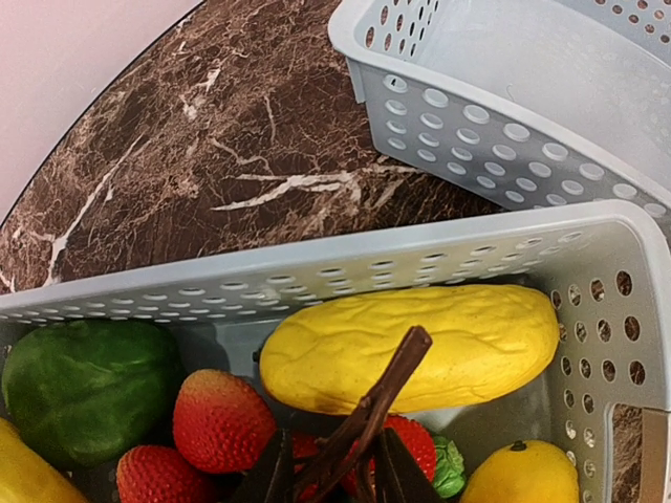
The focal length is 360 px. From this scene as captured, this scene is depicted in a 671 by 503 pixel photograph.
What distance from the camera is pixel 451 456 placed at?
123 mm

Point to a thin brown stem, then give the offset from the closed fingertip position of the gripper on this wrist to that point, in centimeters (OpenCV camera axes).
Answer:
(377,403), offset (1.1, -1.6, -0.8)

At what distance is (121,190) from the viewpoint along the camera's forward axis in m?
0.207

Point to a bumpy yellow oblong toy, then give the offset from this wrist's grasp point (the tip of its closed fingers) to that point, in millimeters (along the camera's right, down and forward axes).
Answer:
[461,344], offset (42, -24, 17)

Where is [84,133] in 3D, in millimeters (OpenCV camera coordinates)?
(-191, -94, 229)

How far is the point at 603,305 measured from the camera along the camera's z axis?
0.097 meters

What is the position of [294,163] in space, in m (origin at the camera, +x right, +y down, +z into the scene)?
(-0.017, -0.048, 0.190)

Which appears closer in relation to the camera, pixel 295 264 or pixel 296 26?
pixel 295 264

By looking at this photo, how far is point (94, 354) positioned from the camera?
0.123 meters

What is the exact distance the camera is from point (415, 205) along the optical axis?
174mm

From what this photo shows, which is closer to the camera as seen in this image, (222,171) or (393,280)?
(393,280)

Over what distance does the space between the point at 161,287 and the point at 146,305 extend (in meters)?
0.029

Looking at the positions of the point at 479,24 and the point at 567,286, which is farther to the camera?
the point at 479,24

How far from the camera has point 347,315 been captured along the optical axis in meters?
0.125

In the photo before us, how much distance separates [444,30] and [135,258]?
24.0cm

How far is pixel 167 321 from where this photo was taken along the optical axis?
6.18 inches

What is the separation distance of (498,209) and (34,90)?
344 mm

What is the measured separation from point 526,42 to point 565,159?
15.3cm

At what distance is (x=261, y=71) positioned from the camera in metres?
0.210
